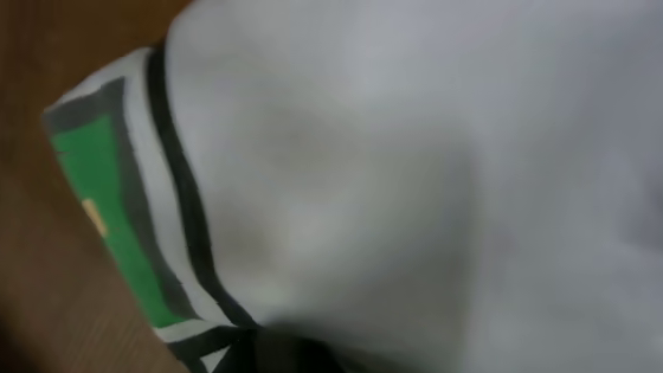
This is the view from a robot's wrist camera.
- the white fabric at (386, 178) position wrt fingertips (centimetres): right 2, then up 4, then forward 2
